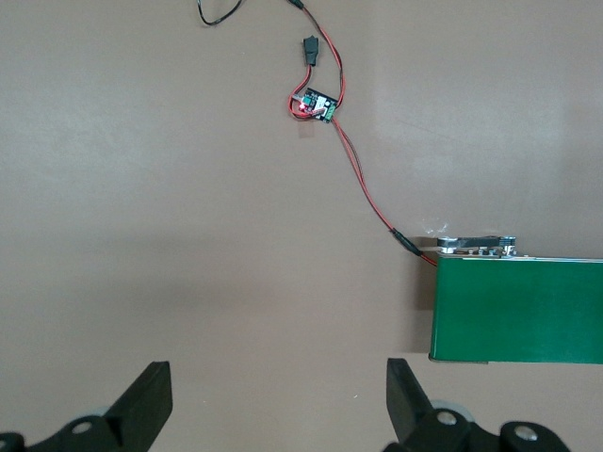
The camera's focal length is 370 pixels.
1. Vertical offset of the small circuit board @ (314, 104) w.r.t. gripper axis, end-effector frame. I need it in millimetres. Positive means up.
+211
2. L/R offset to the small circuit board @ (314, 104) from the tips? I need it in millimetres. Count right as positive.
+24
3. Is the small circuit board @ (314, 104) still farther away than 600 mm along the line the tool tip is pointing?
no
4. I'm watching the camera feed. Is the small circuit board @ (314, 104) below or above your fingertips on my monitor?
above
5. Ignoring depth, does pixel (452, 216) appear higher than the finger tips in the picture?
yes
